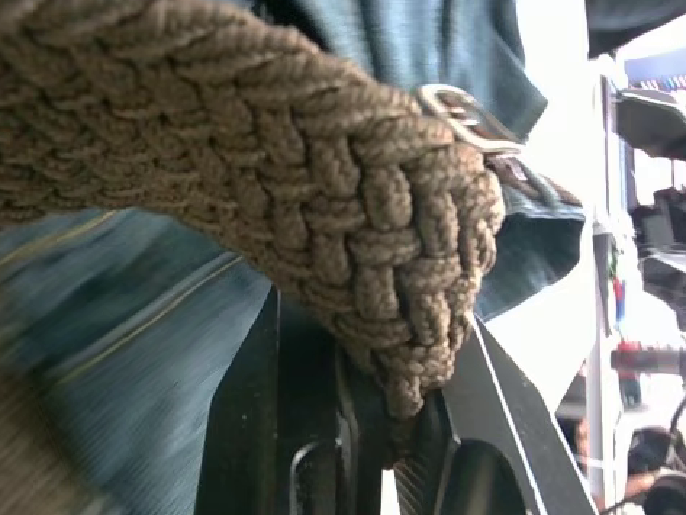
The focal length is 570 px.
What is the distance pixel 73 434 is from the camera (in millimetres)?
107

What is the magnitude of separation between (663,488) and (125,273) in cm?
42.0

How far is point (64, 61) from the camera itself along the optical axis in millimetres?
53

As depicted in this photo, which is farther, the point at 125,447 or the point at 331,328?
the point at 125,447

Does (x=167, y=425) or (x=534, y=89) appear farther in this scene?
(x=534, y=89)

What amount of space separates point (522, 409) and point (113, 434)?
0.265 ft

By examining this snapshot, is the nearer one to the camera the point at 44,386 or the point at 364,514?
the point at 364,514

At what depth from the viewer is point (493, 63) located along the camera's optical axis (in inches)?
13.42

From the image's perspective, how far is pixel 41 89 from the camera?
0.178ft

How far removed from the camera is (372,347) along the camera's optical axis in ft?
0.202

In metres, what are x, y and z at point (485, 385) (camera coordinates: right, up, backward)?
(0.016, -0.014, -0.064)

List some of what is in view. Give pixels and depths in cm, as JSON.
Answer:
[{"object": "braided belt", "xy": [211, 125], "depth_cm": 5.7}]

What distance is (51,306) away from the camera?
0.331ft

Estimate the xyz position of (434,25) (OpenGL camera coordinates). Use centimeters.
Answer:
(4.0, 10.4, -26.3)

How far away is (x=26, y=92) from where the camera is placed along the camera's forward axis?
0.054 meters

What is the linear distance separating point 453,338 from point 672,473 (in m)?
0.423

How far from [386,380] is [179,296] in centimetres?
6.8

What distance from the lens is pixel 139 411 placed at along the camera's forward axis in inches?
4.38
